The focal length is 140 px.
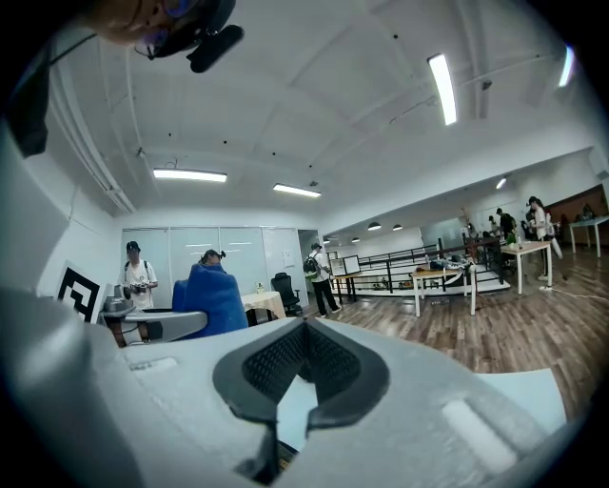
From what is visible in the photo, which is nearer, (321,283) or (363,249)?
(321,283)

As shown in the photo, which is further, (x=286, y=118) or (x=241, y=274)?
(x=241, y=274)

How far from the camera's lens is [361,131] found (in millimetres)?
2488

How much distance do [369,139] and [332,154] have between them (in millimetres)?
944

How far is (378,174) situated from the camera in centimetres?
339.0

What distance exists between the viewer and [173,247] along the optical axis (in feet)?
7.646

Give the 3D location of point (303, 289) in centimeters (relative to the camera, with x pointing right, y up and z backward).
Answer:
(-13.1, -129.6, -410.9)

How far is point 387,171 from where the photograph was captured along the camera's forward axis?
3179 millimetres

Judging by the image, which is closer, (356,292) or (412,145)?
(412,145)

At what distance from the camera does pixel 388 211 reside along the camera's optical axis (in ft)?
10.859

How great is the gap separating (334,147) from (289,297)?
375.7 cm

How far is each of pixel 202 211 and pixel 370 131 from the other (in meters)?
4.127

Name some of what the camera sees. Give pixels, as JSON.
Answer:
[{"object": "cloth", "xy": [208, 297]}]

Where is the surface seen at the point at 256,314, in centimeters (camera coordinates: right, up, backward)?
(-116.1, -157.1, -300.1)

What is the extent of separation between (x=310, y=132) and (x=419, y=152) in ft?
8.327

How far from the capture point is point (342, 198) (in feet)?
14.204

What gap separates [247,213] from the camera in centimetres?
355.5

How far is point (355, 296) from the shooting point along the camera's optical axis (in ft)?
12.220
